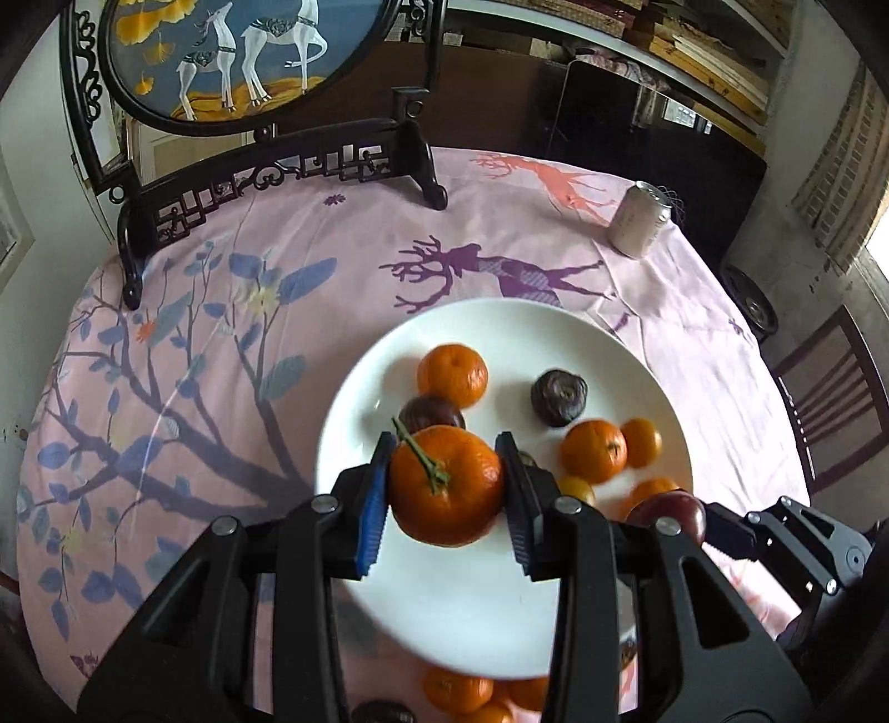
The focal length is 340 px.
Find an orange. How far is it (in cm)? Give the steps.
Pixel: (452, 372)
Edge pixels: (420, 361), (486, 385)
Size in pixels = √((486 − 420)² + (385 − 361)²) = 70 px
True size ≈ 4.3 cm
Distance = focal length × true size / size in pixels = 340 × 4.3 / 70 = 20.9 cm
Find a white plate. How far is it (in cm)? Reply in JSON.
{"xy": [464, 608], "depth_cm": 15.4}
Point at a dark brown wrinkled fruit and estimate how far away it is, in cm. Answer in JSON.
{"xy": [560, 392], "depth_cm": 22.0}
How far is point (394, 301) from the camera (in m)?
0.276
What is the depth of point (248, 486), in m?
0.182
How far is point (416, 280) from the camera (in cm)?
29.4
